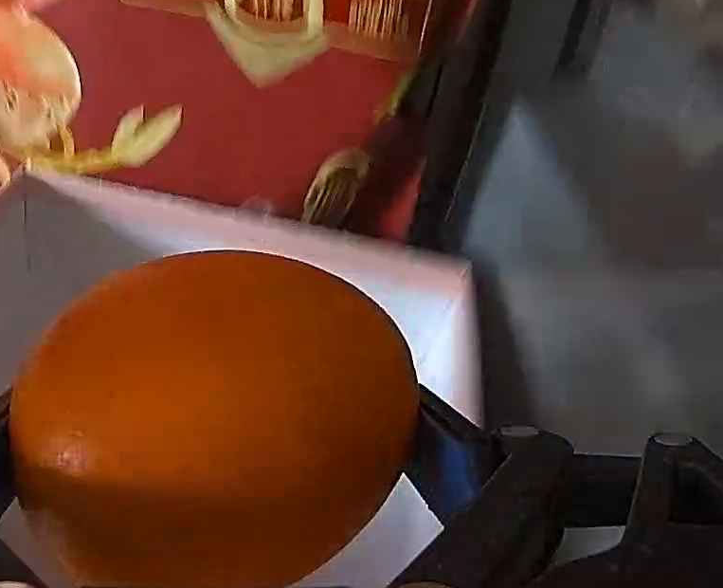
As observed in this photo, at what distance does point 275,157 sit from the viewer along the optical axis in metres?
0.281

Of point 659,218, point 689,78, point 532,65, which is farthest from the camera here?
point 532,65

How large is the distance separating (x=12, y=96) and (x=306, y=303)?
23.4 cm

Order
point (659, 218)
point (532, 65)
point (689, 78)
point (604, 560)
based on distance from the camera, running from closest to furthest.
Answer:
point (604, 560) → point (659, 218) → point (689, 78) → point (532, 65)

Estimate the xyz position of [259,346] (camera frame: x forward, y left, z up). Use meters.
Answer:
(0.100, 0.014, -0.008)

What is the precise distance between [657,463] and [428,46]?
0.210 meters

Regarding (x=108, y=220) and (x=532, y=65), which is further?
(x=532, y=65)

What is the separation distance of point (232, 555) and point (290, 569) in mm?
12

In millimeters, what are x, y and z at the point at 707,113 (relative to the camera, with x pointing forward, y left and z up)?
(255, -142, 67)

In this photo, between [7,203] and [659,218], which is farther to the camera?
[7,203]

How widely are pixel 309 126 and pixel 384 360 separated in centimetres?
17.9

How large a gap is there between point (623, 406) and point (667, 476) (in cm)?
11.3

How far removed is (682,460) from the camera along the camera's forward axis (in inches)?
3.51

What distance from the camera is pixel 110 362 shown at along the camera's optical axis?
0.314 feet

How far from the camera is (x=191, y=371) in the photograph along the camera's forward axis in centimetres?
9.6

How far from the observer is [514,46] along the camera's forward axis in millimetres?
308

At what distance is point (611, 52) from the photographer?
317 millimetres

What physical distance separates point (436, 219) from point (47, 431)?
276 mm

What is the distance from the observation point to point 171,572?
97 mm

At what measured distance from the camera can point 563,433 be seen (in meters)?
0.226

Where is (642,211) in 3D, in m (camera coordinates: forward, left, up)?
(0.243, -0.104, 0.027)

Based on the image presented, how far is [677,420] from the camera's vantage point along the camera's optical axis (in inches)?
6.59

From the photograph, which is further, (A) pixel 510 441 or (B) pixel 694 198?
(B) pixel 694 198
